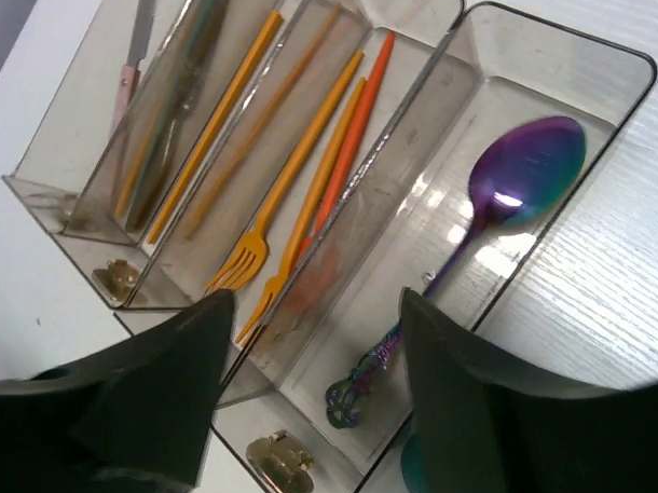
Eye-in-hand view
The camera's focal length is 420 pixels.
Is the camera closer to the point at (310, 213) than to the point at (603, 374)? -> No
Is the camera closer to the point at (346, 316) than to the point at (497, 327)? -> No
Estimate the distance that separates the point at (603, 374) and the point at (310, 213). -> 0.171 metres
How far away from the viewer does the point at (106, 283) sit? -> 0.254 metres
